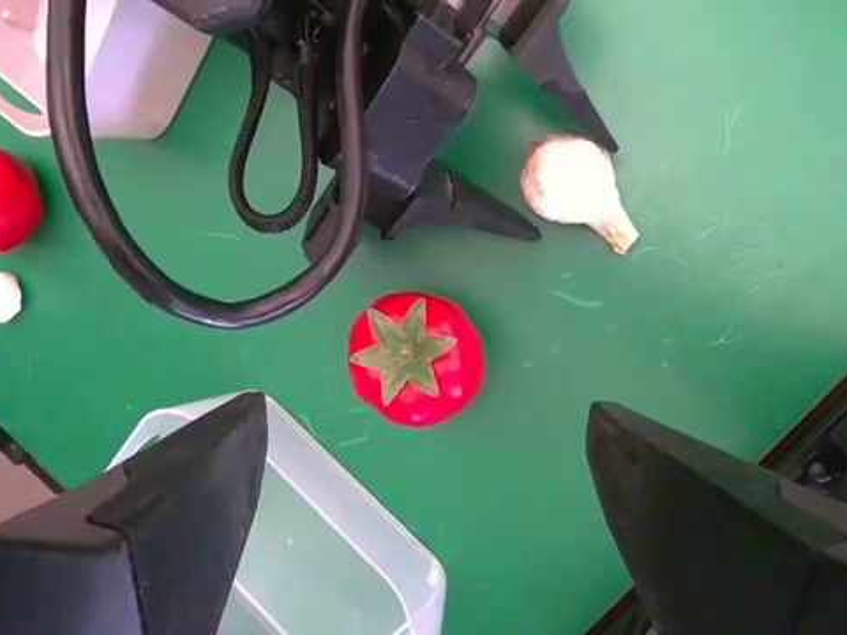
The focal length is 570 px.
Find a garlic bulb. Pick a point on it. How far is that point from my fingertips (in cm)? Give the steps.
Where the fingertips would meet: at (435, 419), depth ≈ 10.9 cm
Garlic bulb: at (572, 193), depth ≈ 25.7 cm
Forward = object depth - fingertip depth = 25.7 - 10.9 = 14.8 cm
Right of the fingertips ≈ 7.6 cm
Down from the fingertips ≈ -7.7 cm
Straight-line distance = √(forward² + right² + down²) = √(14.8² + 7.6² + (-7.7)²) = 18.3 cm
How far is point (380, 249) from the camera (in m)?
0.322
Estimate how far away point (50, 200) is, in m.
0.395
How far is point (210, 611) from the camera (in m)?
0.081
